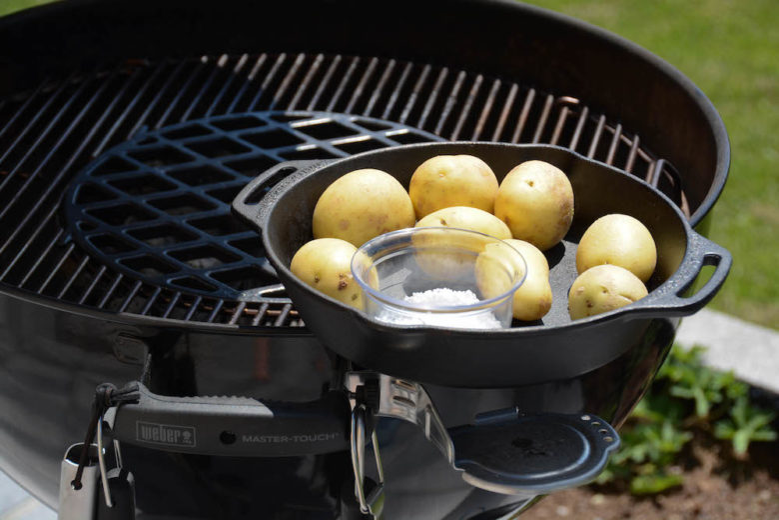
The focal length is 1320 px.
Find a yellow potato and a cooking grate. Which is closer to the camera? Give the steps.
Yellow potato: at (363, 207), depth ≈ 86.2 cm
Cooking grate: at (196, 193), depth ≈ 106.3 cm
Compare the depths: 86.2 < 106.3
Closer: yellow potato
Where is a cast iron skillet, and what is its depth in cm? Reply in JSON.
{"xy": [508, 346], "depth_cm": 74.1}
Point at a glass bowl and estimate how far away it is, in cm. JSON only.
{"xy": [439, 277], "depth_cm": 84.6}
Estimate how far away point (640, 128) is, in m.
1.195
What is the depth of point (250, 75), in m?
1.302
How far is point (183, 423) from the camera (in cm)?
79.1
